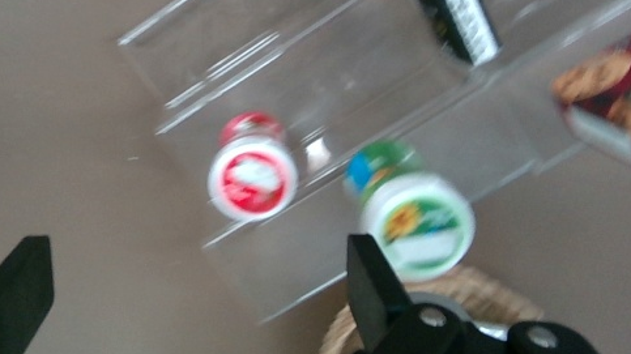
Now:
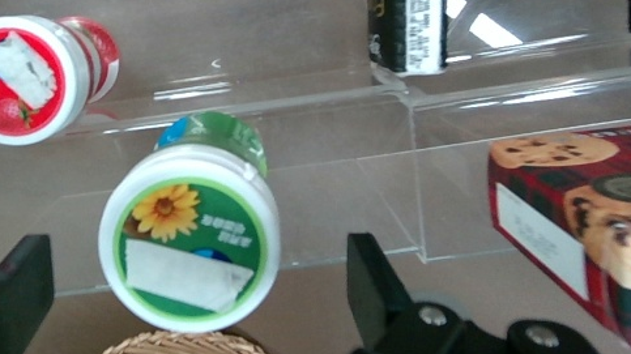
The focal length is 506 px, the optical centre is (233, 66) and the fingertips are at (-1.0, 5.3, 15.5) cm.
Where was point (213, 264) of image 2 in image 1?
[439, 233]
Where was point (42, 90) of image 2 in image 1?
[274, 179]
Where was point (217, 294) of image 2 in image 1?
[447, 247]
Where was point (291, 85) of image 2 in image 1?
[402, 95]
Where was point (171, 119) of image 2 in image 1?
[347, 158]
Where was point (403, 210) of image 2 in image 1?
[514, 144]
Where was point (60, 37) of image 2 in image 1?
[268, 144]
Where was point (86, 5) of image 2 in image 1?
[241, 103]
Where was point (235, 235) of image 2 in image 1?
[444, 215]
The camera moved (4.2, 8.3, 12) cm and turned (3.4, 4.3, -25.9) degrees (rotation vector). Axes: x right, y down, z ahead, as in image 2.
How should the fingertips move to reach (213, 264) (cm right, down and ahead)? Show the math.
Match in image 1: (439, 233)
Lens distortion: small
Corrected for the turn = (439, 233) rotated by (-3.4, -4.3, 25.9) degrees = (302, 328)
Parallax in x = 302 - 213 = 89 px
Pixels from centre = 302 - 233 = 69 px
Depth = (focal length · move right - pixels from centre · move ahead) / parallax = (506 · 4.2 - 69 · 12) / 89 = (2125.2 - 828) / 89 = 1297.2 / 89 = 14.6 cm
Right of the camera = (x - centre x) · depth / focal length = (213 - 233) · 14.6 / 506 = -0.6 cm
Down from the camera = (y - centre y) · depth / focal length = (264 - 66) · 14.6 / 506 = 5.7 cm
From the fingertips = (right, down, depth) - fingertips = (-0.6, 5.7, 14.6) - (-1.0, 5.3, 15.5) = (0.4, 0.4, -0.9) cm
Between the fingers? yes
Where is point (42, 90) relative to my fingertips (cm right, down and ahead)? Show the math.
Match in image 1: (274, 179)
Lens distortion: small
Corrected for the turn = (274, 179) rotated by (-3.4, -4.3, 25.9) degrees = (177, 208)
Parallax in x = 177 - 42 = 135 px
Pixels from centre = 177 - 233 = -56 px
Depth = (focal length · move right - pixels from centre · move ahead) / parallax = (506 · 4.2 - (-56) · 12) / 135 = (2125.2 - (-672)) / 135 = 2797.2 / 135 = 20.7 cm
Right of the camera = (x - centre x) · depth / focal length = (42 - 233) · 20.7 / 506 = -7.8 cm
Down from the camera = (y - centre y) · depth / focal length = (90 - 66) · 20.7 / 506 = 1.0 cm
From the fingertips = (right, down, depth) - fingertips = (-7.8, 1.0, 20.7) - (-1.0, 5.3, 15.5) = (-6.8, -4.3, 5.2) cm
Between the fingers? no
